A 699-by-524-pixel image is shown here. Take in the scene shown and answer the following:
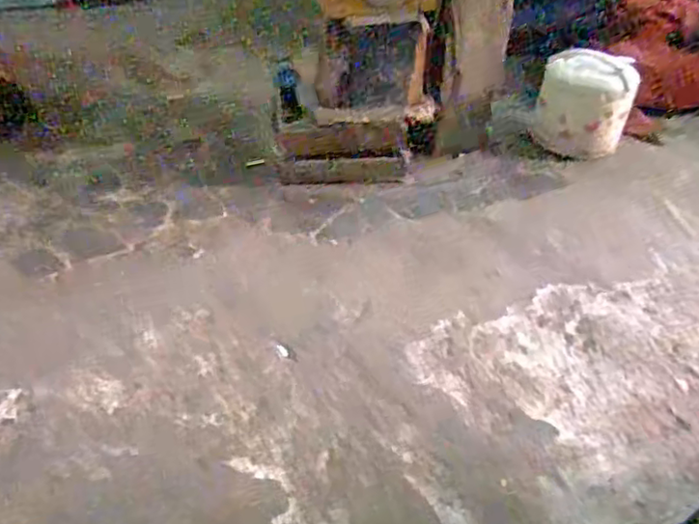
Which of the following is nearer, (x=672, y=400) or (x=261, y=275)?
(x=672, y=400)

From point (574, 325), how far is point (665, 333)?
188mm

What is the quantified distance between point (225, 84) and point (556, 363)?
125.5cm

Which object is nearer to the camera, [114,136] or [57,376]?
[57,376]

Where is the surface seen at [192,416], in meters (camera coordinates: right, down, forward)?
(-0.282, 0.277, 1.135)

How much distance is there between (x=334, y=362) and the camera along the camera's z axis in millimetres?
1260

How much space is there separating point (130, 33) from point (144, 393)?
1.24 m

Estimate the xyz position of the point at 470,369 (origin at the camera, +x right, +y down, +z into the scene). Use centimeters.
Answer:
(23.3, 20.8, 126.7)

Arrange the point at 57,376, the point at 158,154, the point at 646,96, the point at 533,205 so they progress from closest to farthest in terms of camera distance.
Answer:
the point at 57,376, the point at 533,205, the point at 158,154, the point at 646,96

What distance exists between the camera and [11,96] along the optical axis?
5.920ft

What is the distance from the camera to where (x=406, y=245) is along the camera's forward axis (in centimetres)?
158.9

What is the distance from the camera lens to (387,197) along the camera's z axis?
178.4 cm

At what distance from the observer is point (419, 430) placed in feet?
3.73

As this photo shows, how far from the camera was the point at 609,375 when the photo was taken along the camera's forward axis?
127.1cm

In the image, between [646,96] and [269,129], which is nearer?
[269,129]

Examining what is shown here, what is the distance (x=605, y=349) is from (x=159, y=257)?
3.302 feet

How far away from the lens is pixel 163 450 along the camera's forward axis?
106.9 centimetres

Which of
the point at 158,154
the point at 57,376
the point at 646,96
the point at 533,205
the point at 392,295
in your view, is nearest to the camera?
the point at 57,376

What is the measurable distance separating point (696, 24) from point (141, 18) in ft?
5.53

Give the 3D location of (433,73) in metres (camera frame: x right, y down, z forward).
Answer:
(0.222, -0.501, 1.732)

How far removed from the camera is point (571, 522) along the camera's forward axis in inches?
39.84

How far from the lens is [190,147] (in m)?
1.95

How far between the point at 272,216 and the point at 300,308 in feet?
1.29
